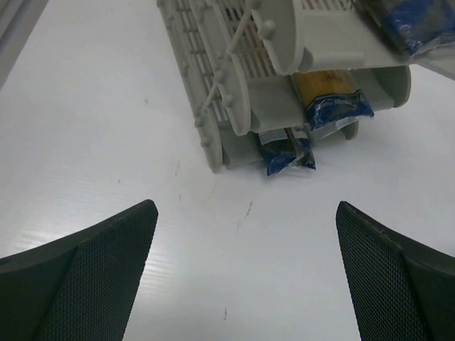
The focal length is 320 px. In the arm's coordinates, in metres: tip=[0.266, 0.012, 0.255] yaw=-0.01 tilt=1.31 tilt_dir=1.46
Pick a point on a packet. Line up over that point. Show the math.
Packet: at (334, 103)
Where the gripper would land: (172, 264)
Gap right in the image ≈ 0.131 m
Gap up in the image ≈ 0.157 m
Image right, in the arm's axes = (cos(yaw), sin(yaw)) = (cos(-0.01), sin(-0.01)) = (1.000, -0.010)
Image up, in the arm's axes = (-sin(yaw), cos(yaw)) = (0.010, 1.000)
Move = gap right * image right + gap up * image up = 0.131 * (1.000, -0.010) + 0.157 * (0.010, 1.000) = (0.133, 0.156) m
Target = tip + move = (0.266, 0.012) + (0.133, 0.156) = (0.399, 0.168) m
Length of the move = sqrt(0.133^2 + 0.156^2) = 0.205 m
Lined up to begin with (within 0.02 m)? 0.205 >= 0.02, so no
